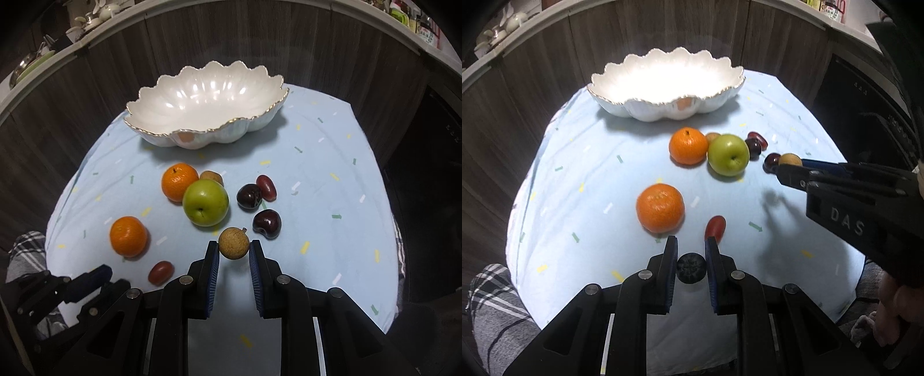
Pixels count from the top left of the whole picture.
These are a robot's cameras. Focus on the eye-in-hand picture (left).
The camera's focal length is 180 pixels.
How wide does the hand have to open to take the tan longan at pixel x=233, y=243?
0.8 inches.
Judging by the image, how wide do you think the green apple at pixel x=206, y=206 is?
1.8 inches.
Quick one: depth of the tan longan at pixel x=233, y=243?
4.4 inches.
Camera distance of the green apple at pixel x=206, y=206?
6.5 inches.
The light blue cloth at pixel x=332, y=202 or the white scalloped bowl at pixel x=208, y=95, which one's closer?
The light blue cloth.
